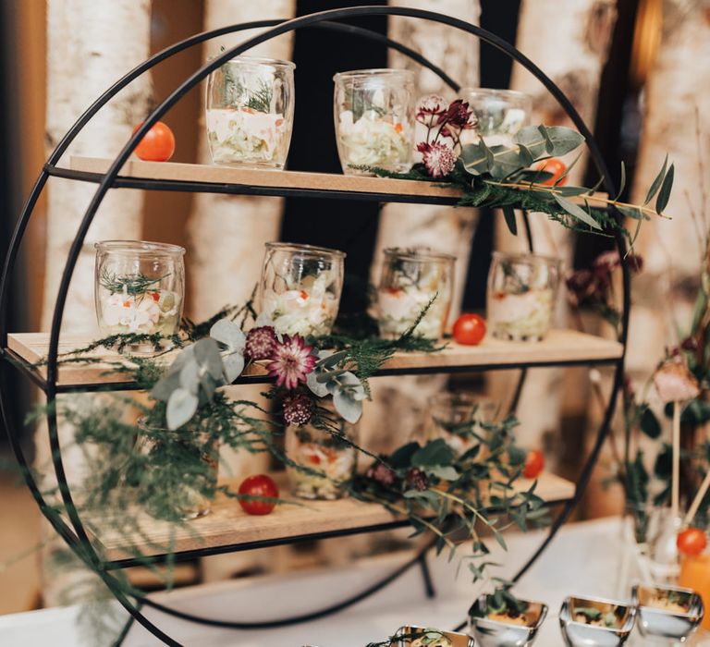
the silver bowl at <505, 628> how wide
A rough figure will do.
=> 6 centimetres
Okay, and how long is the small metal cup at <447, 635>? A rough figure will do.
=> 6 centimetres
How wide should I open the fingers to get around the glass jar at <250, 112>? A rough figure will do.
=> 6 centimetres
